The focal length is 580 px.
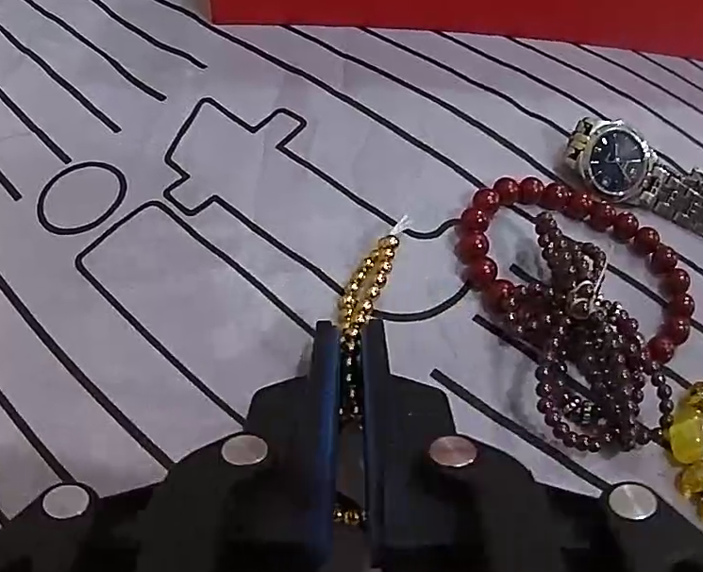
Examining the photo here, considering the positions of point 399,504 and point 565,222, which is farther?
point 565,222

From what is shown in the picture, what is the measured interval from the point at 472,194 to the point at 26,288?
12.4cm

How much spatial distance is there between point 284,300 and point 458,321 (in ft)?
0.14

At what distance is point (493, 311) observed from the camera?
0.14 metres

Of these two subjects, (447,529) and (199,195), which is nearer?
(447,529)

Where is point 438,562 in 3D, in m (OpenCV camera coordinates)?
(0.012, 0.038, 0.073)

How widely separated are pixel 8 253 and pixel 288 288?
7.8 cm

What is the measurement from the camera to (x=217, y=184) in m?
0.16

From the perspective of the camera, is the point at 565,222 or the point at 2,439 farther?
the point at 565,222

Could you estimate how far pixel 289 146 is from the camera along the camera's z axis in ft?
0.54

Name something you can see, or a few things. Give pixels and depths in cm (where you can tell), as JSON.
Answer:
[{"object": "gold bead bracelet", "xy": [373, 277]}, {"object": "dark purple bead strand", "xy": [594, 358]}, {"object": "steel watch", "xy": [670, 177], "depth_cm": 16.0}, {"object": "red bead bracelet", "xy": [673, 283]}]

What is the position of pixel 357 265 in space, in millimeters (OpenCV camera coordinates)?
(1, -5, 147)

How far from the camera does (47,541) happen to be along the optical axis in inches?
2.51

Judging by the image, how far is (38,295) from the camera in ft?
0.44

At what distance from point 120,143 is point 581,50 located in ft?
0.57

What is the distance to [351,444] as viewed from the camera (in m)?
0.12

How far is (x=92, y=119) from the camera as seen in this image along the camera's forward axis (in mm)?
164

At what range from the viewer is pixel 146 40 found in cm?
18.6
